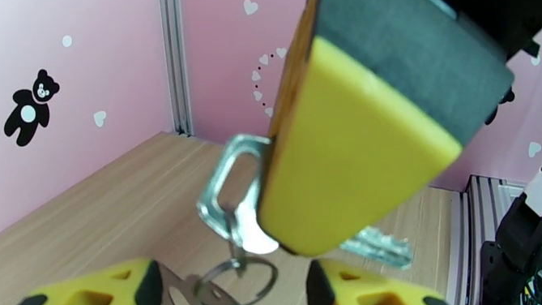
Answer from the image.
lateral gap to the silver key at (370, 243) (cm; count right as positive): 2.7
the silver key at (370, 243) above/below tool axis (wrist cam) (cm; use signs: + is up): 2.9
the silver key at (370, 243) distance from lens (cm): 6.4
